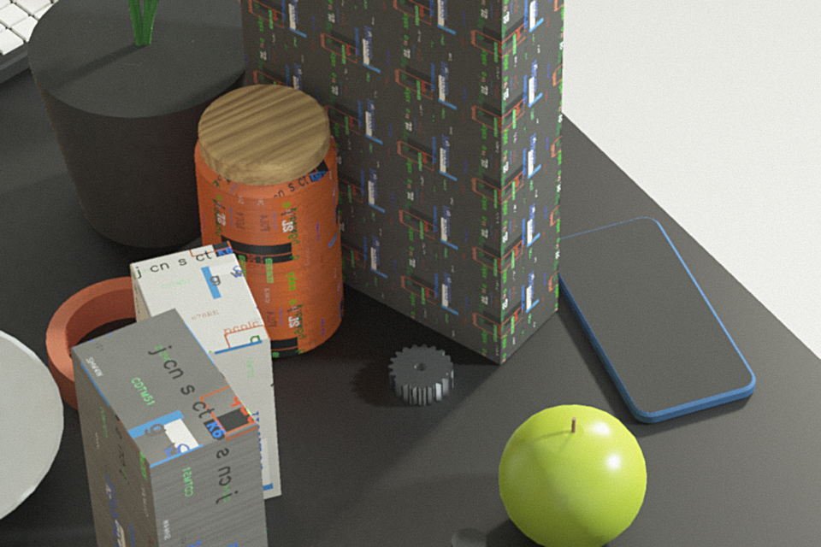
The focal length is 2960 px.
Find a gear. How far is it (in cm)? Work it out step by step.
Pixel: (421, 375)
Edges: (389, 375), (452, 375)
Span in the image = 452 - 389 = 63 px
Physical span ≈ 3.7 cm
Depth = focal length * physical span / span in the image = 2960 * 3.7 / 63 = 173.8 cm
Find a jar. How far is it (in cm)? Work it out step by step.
Pixel: (275, 208)
Edges: (262, 84), (275, 357)
Span in the image = sqrt((275 - 262)^2 + (357 - 84)^2) = 273 px
Physical span ≈ 16.3 cm
Depth = focal length * physical span / span in the image = 2960 * 16.3 / 273 = 176.7 cm
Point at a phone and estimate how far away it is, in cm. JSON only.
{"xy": [650, 321], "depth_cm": 174.5}
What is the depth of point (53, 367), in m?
1.711
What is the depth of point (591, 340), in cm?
174.1
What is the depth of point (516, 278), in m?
1.700
